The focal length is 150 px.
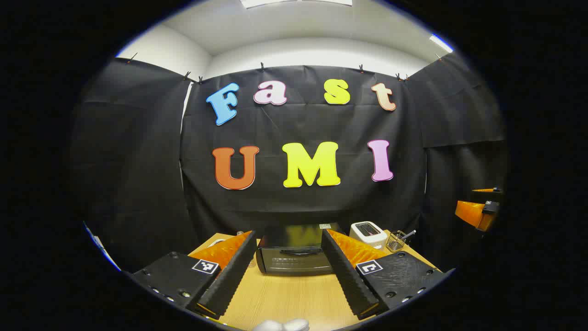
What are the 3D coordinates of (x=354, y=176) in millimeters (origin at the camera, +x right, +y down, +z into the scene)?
(372, 48, 821)

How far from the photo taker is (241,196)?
829mm

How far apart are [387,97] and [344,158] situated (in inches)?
26.23

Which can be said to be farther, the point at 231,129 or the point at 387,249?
the point at 231,129

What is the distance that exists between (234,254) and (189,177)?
956mm

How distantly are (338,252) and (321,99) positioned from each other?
0.98m

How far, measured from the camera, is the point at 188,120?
2.617 feet

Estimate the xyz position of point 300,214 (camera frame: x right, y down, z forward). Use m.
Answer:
(0.046, 0.297, 0.813)

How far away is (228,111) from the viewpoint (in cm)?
83.8

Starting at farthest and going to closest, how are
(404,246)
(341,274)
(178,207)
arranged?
(178,207) > (404,246) > (341,274)

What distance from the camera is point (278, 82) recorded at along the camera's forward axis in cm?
85.0

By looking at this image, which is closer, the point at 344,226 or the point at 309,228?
the point at 309,228

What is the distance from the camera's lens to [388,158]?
802 mm

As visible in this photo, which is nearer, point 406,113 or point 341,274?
point 341,274

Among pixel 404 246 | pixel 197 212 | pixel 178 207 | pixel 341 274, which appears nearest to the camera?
pixel 341 274

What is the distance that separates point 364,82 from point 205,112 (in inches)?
47.77

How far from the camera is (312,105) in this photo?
0.85 meters

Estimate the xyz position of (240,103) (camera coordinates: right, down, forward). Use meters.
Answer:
(-0.346, -0.502, 0.848)

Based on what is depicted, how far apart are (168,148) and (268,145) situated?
66.1 centimetres

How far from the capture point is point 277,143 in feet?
2.78

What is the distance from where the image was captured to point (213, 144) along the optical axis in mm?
838

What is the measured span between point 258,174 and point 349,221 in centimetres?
63.6

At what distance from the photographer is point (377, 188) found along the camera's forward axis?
79.6 cm
